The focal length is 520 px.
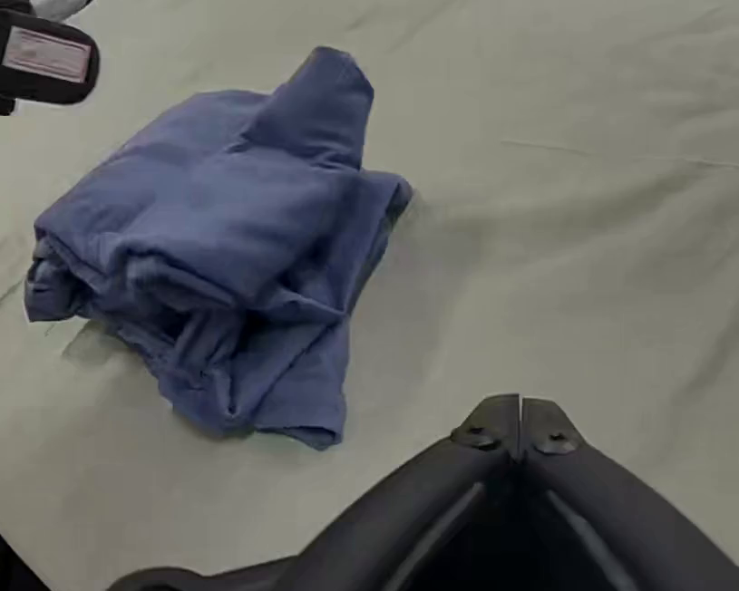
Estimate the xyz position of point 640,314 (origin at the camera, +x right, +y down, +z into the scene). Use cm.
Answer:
(11.6, 1.2, 20.5)

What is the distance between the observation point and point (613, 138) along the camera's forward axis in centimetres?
28.1

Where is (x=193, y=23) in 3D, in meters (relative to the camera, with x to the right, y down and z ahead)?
(-0.271, -0.358, 0.649)

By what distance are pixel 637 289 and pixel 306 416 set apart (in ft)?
0.509

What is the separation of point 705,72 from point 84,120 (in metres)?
0.619

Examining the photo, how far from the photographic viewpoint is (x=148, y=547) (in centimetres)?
20.0

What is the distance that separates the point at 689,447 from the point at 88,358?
29.5cm

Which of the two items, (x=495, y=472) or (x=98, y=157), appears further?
(x=98, y=157)

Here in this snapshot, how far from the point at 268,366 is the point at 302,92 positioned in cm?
12.4

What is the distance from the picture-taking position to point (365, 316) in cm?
24.8

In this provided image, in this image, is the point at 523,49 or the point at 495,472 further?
the point at 523,49

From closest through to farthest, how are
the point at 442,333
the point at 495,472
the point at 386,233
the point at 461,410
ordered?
the point at 495,472 < the point at 461,410 < the point at 442,333 < the point at 386,233

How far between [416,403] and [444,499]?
0.437 ft

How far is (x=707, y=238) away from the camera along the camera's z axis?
0.216 m

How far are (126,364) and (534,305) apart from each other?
0.691 ft

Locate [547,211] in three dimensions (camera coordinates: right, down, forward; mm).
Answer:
(93, -43, 259)

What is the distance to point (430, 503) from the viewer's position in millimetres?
80

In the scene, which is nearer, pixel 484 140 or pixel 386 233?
pixel 386 233

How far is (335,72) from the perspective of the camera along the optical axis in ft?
0.757

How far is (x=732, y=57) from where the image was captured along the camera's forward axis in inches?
12.06

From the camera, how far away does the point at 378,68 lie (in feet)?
1.352

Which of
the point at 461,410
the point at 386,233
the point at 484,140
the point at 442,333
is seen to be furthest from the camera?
the point at 484,140

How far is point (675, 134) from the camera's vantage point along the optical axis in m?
0.268
